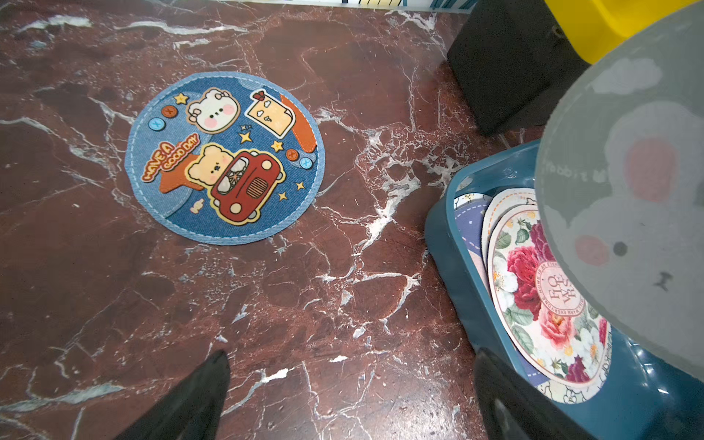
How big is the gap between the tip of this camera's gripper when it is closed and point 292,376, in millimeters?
143

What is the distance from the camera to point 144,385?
181 millimetres

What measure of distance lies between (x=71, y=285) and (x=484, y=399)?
0.916ft

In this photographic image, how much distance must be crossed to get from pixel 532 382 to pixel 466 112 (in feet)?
1.030

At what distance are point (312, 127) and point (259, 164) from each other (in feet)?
0.241

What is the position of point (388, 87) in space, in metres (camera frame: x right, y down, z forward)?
(0.050, -0.165, 0.331)

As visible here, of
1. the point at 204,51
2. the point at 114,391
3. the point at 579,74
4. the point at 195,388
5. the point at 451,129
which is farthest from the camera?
the point at 451,129

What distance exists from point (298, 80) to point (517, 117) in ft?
0.914

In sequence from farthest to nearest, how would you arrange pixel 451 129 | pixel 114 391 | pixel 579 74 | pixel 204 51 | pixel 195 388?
pixel 451 129 → pixel 204 51 → pixel 579 74 → pixel 114 391 → pixel 195 388

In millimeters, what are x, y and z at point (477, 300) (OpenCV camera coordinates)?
(104, 63, 202)

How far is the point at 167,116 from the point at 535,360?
0.420 m

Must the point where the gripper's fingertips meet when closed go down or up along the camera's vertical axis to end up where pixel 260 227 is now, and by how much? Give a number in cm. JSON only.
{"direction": "up", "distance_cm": 4.2}

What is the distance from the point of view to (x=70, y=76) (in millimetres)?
232

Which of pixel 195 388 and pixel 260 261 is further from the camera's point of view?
pixel 260 261

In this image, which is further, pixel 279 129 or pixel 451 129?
pixel 451 129

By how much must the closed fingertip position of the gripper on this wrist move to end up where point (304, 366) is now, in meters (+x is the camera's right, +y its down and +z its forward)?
(-0.040, 0.069, 0.116)

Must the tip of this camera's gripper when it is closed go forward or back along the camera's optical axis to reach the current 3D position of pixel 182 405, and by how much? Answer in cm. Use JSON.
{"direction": "back", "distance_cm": 2.6}

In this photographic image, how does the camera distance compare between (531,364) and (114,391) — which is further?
(531,364)

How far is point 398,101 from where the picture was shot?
32.9cm

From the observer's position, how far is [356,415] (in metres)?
0.211

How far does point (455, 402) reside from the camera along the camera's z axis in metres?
0.235

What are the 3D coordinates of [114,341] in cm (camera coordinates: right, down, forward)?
(-17.7, 8.6, 18.4)

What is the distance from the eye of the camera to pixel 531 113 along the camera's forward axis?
1.033 feet

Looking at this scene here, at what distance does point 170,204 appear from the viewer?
22.0 centimetres

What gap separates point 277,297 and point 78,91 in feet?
0.852

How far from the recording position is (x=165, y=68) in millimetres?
259

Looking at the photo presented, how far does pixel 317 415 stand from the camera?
204 millimetres
